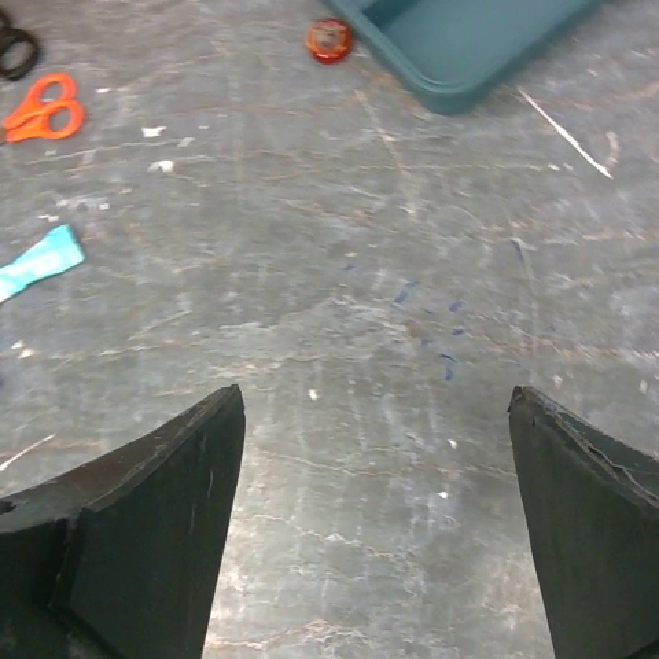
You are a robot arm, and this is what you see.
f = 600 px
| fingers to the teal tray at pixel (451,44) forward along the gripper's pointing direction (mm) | 251 |
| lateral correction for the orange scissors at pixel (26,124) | left |
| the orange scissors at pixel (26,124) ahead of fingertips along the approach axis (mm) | 238 |
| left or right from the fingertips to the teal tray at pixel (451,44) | right |
